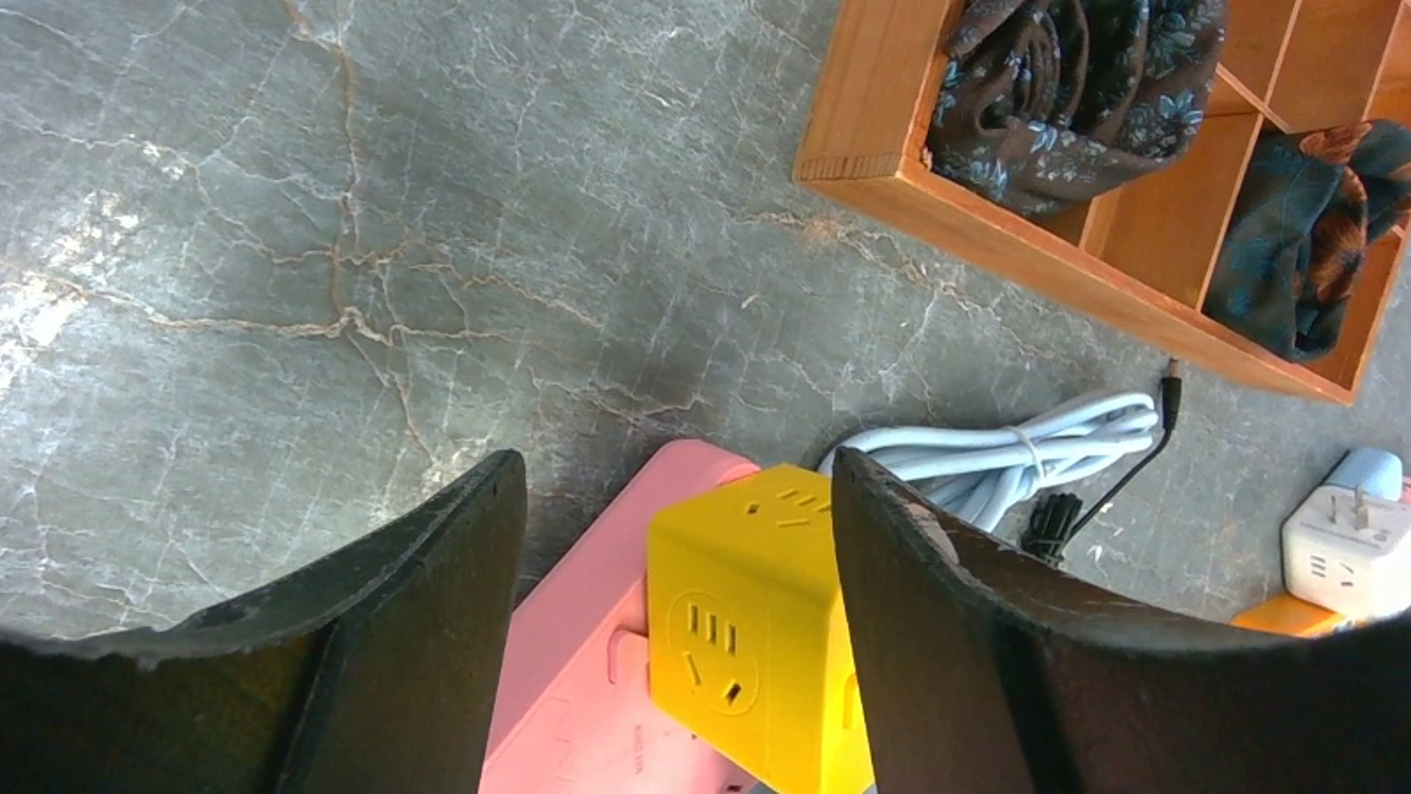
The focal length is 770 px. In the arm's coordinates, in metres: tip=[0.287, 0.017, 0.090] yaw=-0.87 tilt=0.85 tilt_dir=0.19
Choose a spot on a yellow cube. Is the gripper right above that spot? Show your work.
Yellow cube: pixel (748, 634)
Spot straight below the gripper: (538, 397)
Error right in the image ≈ 0.024 m
Error up in the image ≈ -0.045 m
Image right, in the arm's axes = (cos(yaw), sin(yaw)) = (cos(-0.87), sin(-0.87)) = (0.645, -0.764)
Image up, in the arm's axes = (-sin(yaw), cos(yaw)) = (0.764, 0.645)
Move = error right × image right + error up × image up = 0.024 × (0.645, -0.764) + (-0.045) × (0.764, 0.645) = (-0.019, -0.047) m
Goal = tip + move = (0.287, 0.017) + (-0.019, -0.047) = (0.268, -0.030) m
Length of the move = √((-0.019)² + (-0.047)²) = 0.051 m
Lined up (within 0.02 m)? 0.051 ≥ 0.02, so no
